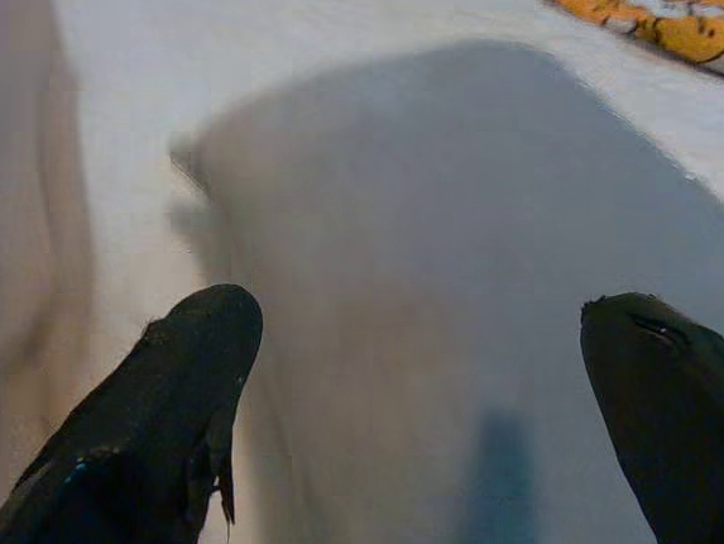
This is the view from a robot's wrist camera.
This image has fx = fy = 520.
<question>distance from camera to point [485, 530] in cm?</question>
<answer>Approximately 14.5 cm.</answer>
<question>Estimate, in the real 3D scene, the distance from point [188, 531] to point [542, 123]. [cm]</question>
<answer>Approximately 22.4 cm.</answer>
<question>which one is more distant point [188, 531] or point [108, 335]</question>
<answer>Point [108, 335] is farther.</answer>
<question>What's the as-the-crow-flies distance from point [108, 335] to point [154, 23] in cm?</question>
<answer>Roughly 39.0 cm.</answer>
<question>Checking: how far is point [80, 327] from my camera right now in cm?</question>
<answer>Close to 29.7 cm.</answer>
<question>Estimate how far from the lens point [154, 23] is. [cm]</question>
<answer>Maybe 54.3 cm.</answer>
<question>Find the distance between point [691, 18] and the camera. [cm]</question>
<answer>The camera is 67.1 cm from point [691, 18].</answer>
